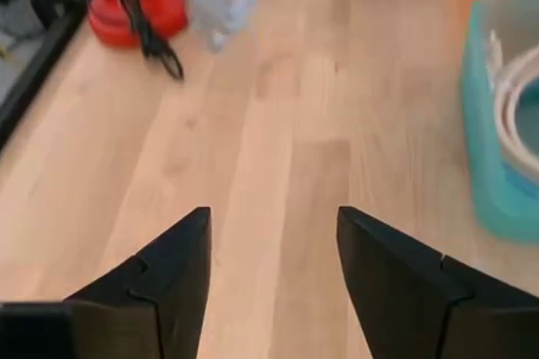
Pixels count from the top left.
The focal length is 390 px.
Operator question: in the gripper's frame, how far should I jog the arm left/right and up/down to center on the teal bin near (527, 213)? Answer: 15.9 cm to the right, then 5.3 cm down
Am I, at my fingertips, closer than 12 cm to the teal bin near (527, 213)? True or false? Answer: false
